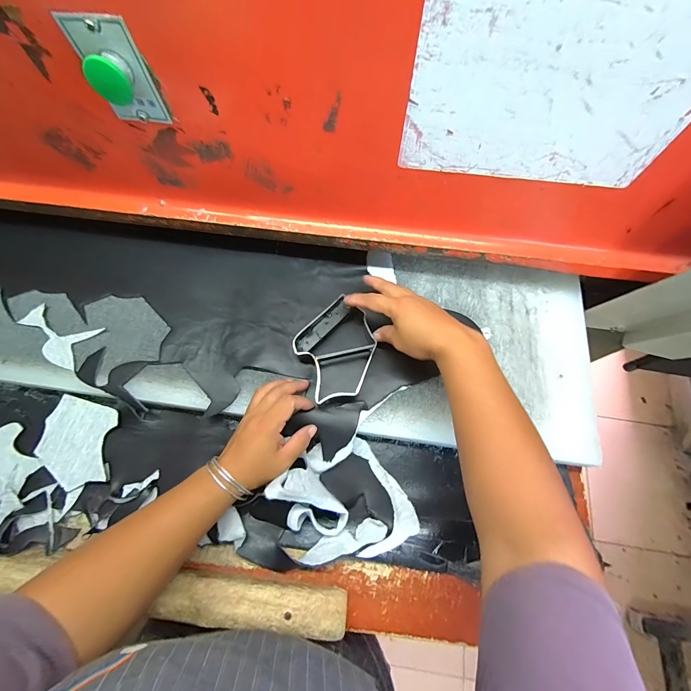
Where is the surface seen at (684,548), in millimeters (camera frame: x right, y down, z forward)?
(1313, 787, 1288)

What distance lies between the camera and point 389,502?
42.8 cm

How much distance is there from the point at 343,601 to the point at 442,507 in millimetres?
158

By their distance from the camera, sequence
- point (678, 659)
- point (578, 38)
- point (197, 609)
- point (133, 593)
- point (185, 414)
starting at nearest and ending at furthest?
point (578, 38)
point (133, 593)
point (197, 609)
point (185, 414)
point (678, 659)

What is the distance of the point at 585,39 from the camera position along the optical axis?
0.822ft

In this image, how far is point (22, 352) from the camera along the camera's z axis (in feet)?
1.53

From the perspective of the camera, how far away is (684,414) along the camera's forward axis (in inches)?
57.48

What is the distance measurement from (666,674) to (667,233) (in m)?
1.60

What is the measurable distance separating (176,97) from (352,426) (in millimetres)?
409

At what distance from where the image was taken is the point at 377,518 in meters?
0.41

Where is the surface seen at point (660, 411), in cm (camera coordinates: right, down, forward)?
(142.7, 30.0, 150.5)

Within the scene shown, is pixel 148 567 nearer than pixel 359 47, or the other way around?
pixel 359 47

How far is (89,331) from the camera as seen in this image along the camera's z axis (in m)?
0.48

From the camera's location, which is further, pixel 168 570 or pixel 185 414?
pixel 185 414

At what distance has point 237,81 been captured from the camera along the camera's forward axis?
1.028 ft

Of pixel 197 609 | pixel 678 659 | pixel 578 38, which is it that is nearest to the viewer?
pixel 578 38

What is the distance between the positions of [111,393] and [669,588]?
6.249 ft

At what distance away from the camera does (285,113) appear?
0.33 meters

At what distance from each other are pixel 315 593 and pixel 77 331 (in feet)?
1.55

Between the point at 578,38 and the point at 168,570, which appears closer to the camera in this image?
the point at 578,38

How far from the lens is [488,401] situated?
328 millimetres

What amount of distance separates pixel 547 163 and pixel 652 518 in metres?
1.67

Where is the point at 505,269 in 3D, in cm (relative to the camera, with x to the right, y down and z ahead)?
(25.4, -12.0, 52.7)
